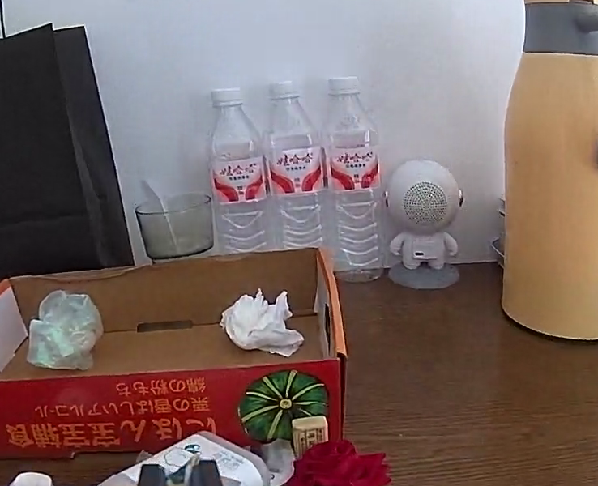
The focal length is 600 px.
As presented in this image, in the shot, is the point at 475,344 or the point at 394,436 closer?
the point at 394,436

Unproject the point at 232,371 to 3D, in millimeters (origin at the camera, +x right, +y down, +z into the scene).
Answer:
(-41, 79, 363)

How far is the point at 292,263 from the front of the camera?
0.579 metres

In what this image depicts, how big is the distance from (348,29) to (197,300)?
0.343m

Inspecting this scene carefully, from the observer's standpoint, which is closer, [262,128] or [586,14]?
[586,14]

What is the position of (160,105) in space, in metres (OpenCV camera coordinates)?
(-0.153, -0.160, 0.670)

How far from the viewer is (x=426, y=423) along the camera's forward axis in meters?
0.413

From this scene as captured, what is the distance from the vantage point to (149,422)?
374 mm

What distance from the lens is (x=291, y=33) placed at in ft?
2.129

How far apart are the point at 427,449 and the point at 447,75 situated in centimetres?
44.1

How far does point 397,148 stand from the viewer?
68.8 centimetres

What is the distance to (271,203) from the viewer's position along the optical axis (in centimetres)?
65.3

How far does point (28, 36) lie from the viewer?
20.99 inches

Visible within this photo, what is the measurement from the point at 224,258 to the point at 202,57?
242mm

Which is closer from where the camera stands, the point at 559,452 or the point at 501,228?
the point at 559,452

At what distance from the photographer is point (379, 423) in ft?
1.361

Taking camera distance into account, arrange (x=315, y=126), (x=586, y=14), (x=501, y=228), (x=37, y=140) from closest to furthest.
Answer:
1. (x=586, y=14)
2. (x=37, y=140)
3. (x=315, y=126)
4. (x=501, y=228)

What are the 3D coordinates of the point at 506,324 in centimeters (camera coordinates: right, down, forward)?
(20.1, 7.1, 55.3)

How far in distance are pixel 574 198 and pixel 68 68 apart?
1.613 feet

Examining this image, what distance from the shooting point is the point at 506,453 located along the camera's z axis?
1.212 ft

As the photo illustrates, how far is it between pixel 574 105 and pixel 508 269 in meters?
0.177

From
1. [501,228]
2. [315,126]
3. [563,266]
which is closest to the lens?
[563,266]

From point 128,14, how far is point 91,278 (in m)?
0.308
